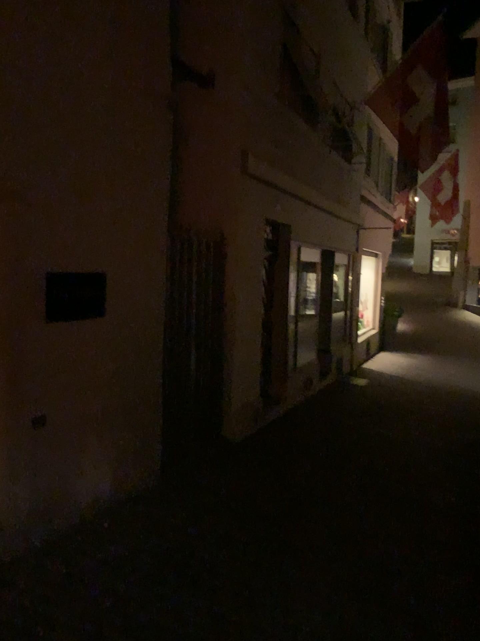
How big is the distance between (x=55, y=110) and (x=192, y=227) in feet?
5.95

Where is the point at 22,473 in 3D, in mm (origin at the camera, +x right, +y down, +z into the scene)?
(-1277, 941, 3131)

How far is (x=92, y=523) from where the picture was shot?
346 cm

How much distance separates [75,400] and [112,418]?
433 millimetres

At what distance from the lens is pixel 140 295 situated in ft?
13.1

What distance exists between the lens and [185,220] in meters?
4.59

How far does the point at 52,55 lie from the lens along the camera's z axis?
9.87 ft

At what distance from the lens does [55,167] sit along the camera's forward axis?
3.12 metres

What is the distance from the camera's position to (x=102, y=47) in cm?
338

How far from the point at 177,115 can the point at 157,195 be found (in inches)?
27.3

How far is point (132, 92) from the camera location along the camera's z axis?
3.70 m

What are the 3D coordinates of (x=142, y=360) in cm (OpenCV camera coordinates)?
(-74, 36, 409)

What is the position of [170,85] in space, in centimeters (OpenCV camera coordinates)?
(-52, -173, 402)

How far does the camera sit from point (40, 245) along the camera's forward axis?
3088mm

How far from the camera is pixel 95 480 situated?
12.2 ft
